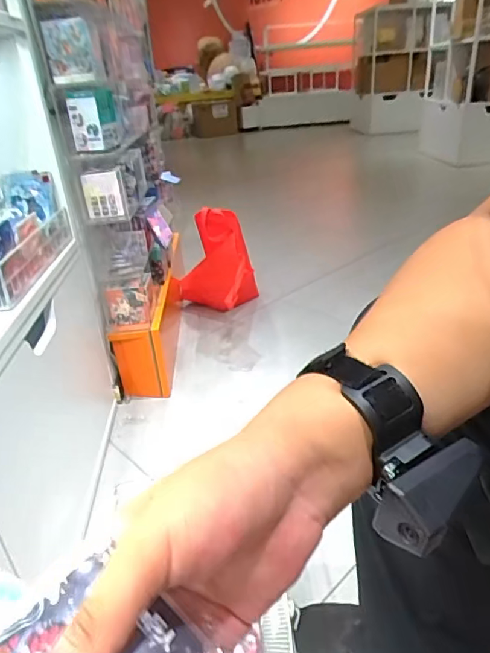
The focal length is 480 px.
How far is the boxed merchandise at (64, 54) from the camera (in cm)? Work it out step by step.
Opposite edges: (62, 17), (76, 83)
Real size: about 13.8 cm
Size in pixels = sqrt((76 - 62)^2 + (83 - 17)^2) = 67 px
Distance from the camera = focal length * real size / size in pixels = 480 * 13.8 / 67 = 98.9 cm
